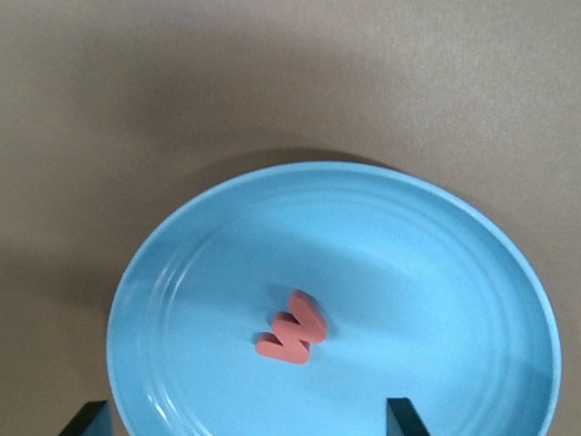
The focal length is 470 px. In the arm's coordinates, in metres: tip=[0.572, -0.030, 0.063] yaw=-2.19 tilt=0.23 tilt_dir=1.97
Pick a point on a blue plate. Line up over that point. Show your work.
Blue plate: at (433, 305)
Spot straight below the gripper: (270, 326)
Offset right in the picture ≈ 0.073 m
Offset up in the picture ≈ 0.011 m
Picture right, in the arm's axes = (cos(yaw), sin(yaw)) = (cos(-2.19), sin(-2.19)) = (-0.580, -0.814)
Picture up, in the arm's axes = (-sin(yaw), cos(yaw)) = (0.814, -0.580)
Move = offset right × picture right + offset up × picture up = 0.073 × (-0.580, -0.814) + 0.011 × (0.814, -0.580) = (-0.033, -0.066) m
Target = tip + move = (0.572, -0.030) + (-0.033, -0.066) = (0.539, -0.096) m
Length of the move = √((-0.033)² + (-0.066)²) = 0.074 m
Lined up before moving (within 0.02 m)? 0.074 ≥ 0.02, so no
